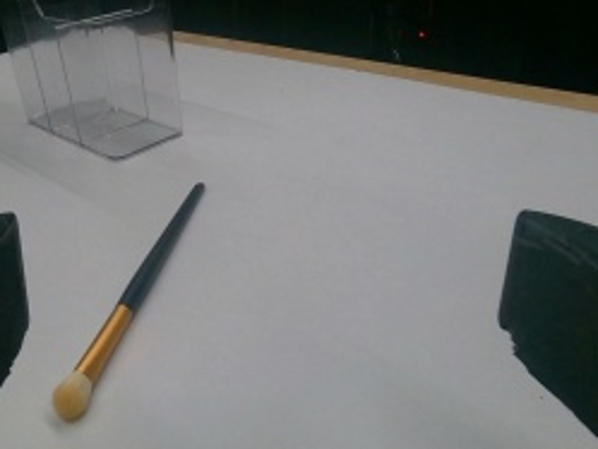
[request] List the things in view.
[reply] Makeup brush, clear plastic container, white surface, gripper fingers
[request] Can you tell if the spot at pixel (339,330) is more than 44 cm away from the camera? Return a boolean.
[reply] false
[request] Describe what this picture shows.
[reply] A makeup brush with a dark handle lies on a white surface near a clear plastic container, with dark gripper fingers at the left and right edges.
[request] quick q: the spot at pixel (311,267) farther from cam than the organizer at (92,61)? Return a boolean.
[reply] false
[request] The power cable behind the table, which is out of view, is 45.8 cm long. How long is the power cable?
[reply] The power cable is 45.8 cm long.
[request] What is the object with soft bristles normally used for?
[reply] Applying makeup
